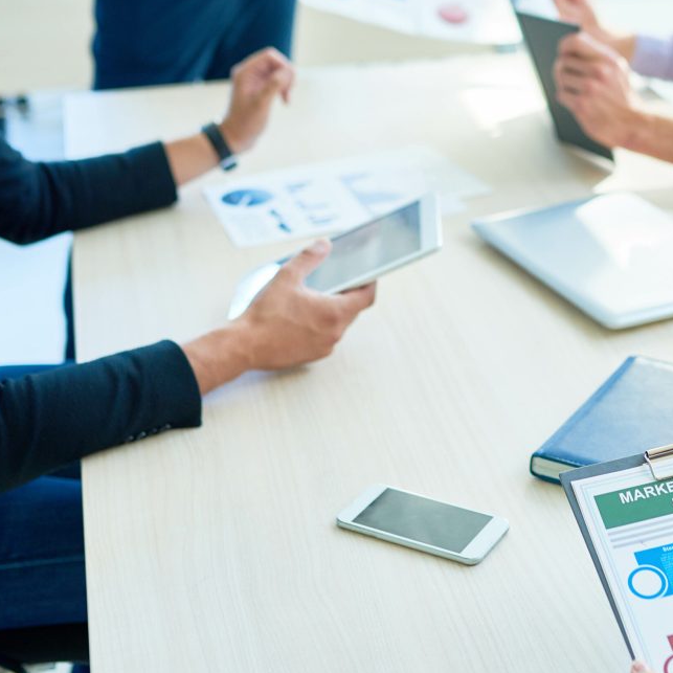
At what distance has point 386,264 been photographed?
125 cm

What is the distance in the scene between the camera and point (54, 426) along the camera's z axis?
1.11 metres

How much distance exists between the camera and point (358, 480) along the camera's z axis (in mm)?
1060

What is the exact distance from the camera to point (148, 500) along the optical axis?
106 cm

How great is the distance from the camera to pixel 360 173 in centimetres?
173

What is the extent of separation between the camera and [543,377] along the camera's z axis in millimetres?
1196

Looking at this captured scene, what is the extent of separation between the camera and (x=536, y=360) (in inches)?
48.3

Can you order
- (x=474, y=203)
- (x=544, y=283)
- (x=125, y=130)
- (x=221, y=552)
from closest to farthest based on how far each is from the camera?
(x=221, y=552), (x=544, y=283), (x=474, y=203), (x=125, y=130)

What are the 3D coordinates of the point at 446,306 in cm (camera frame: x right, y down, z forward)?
(12, -3, 135)

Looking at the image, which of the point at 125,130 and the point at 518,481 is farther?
the point at 125,130

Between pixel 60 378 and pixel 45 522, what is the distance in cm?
22

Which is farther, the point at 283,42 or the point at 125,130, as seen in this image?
the point at 283,42

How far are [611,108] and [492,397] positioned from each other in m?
0.62

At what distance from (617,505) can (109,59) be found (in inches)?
66.8

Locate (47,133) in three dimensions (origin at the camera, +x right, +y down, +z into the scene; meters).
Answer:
(-0.97, -0.68, 4.11)

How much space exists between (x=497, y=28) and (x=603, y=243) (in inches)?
29.6

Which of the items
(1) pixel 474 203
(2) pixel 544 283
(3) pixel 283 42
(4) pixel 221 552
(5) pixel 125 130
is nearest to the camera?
(4) pixel 221 552

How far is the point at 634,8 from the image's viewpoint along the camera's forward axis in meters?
5.32

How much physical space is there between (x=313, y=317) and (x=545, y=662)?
1.56 feet

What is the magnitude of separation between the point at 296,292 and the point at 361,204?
0.41 metres

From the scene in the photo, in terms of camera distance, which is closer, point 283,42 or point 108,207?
point 108,207

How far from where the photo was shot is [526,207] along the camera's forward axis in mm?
1594

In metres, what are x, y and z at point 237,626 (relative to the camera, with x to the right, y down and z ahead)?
(-0.07, 0.21, 0.91)
